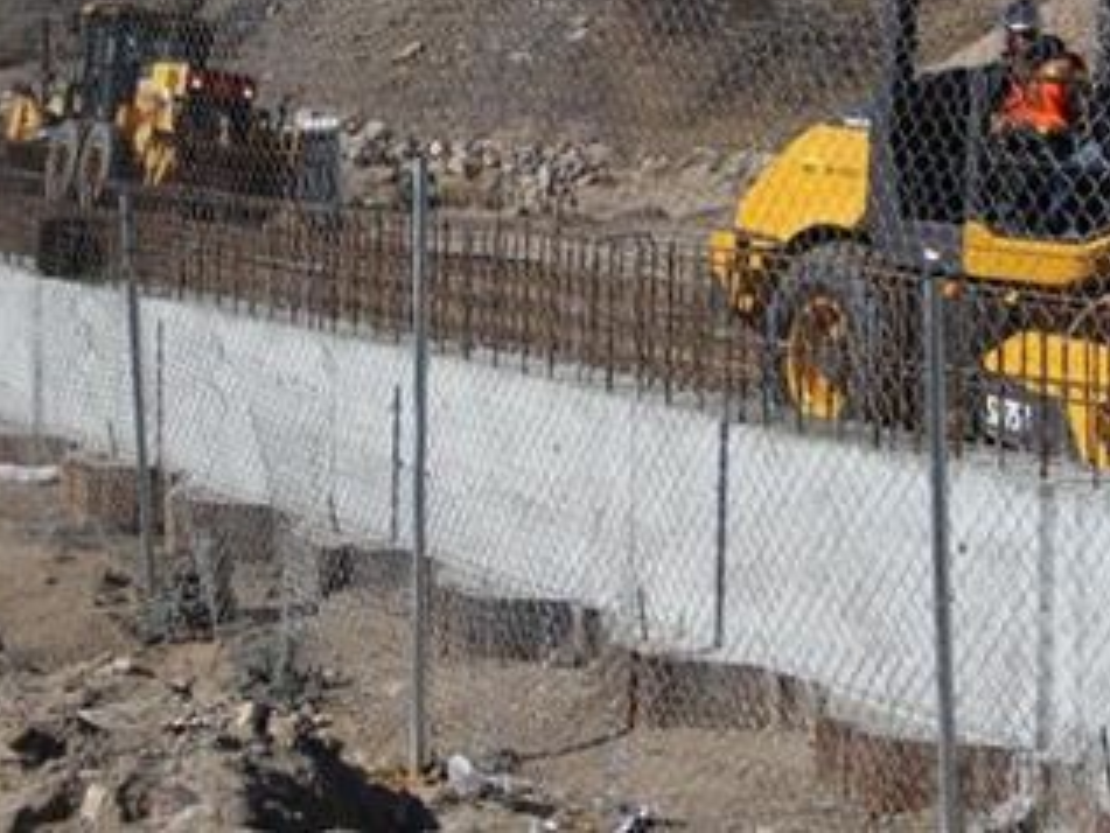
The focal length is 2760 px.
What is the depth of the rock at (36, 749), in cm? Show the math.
Opposite edges: (5, 746), (66, 746)
Physical size ~ 17.9 cm
Size in the image = 66 - 5 = 61 px
Distance = focal length * physical size / size in the image = 2760 * 17.9 / 61 = 809.9 cm
